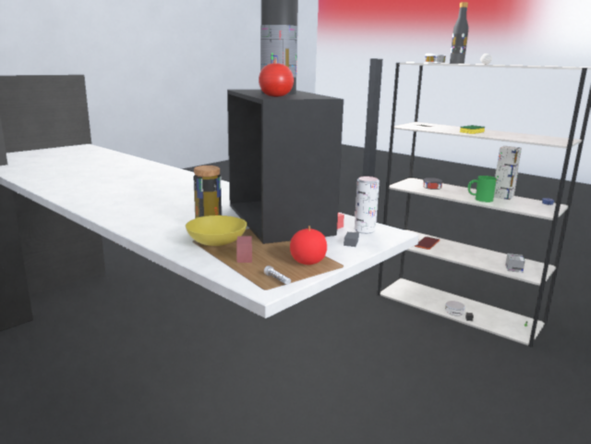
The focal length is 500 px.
- Now find how far point (231,178) is from the jar seen at (207,191).
- approximately 0.211 m
- Work out how far the block seen at (244,249) is from the camera's viewpoint.
- approximately 1.026 m
- What's the range from the camera to the jar seen at (207,191)?
- approximately 1.189 m
- What's the straight distance from the can seen at (366,204) over to the block seen at (244,249)?
- approximately 0.344 m
